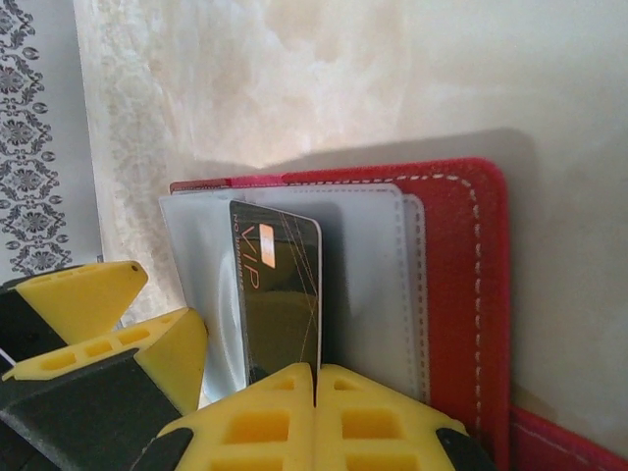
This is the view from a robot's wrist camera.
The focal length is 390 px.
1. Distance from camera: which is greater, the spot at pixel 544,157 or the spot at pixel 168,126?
The spot at pixel 168,126
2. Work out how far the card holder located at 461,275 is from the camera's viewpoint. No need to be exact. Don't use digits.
Six centimetres
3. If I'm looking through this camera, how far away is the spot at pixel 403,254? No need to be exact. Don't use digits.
Seven centimetres
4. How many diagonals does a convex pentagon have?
A convex pentagon has five diagonals.
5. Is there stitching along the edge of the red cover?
Yes, light-coloured stitching
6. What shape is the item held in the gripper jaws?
Flat rectangle, rounded corners
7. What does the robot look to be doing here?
Handling a card at a card holder
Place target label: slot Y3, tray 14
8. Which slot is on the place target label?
Slot Y3
